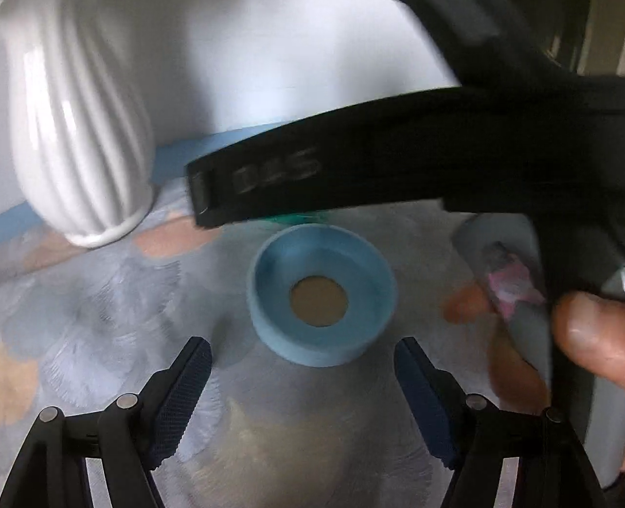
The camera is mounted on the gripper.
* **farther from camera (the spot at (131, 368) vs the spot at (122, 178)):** The spot at (122, 178)
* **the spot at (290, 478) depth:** 9.1 centimeters
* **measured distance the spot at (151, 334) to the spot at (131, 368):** 2.0 centimeters
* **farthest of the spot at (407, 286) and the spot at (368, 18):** The spot at (368, 18)
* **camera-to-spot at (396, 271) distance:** 16.5 centimeters
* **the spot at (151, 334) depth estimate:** 12.1 centimeters
